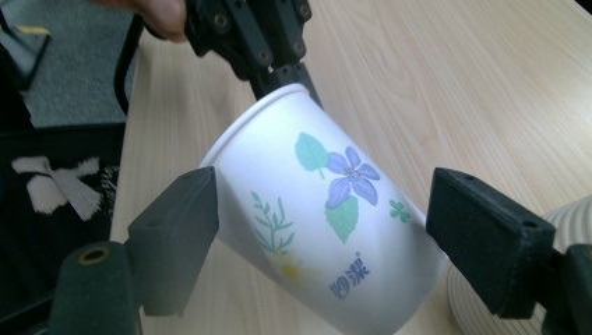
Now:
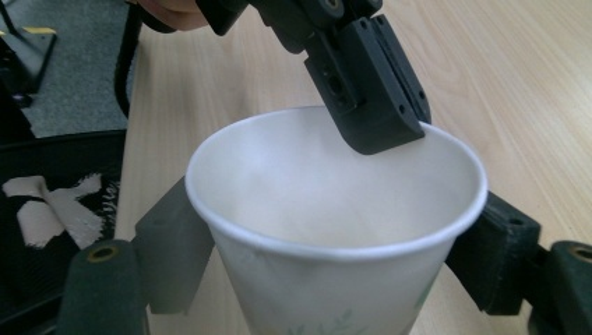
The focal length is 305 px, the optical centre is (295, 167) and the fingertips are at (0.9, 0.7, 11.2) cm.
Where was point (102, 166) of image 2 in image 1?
[99, 153]
